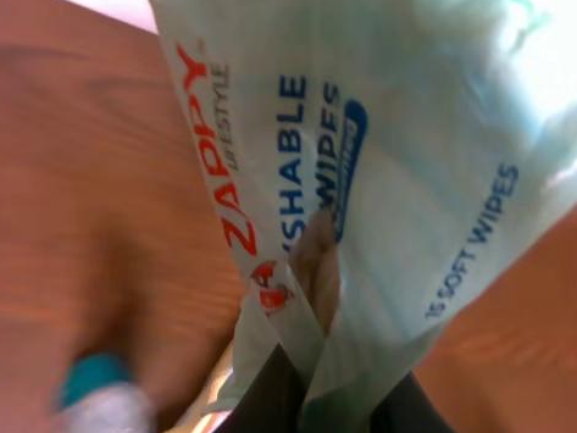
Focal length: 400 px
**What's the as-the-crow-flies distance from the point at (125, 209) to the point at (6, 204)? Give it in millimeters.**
About 96 mm.

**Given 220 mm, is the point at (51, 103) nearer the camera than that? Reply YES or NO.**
NO.

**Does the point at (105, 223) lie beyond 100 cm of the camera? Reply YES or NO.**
NO.

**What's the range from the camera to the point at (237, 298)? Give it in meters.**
About 0.435 m.

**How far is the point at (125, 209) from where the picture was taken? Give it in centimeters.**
About 41.8 cm.

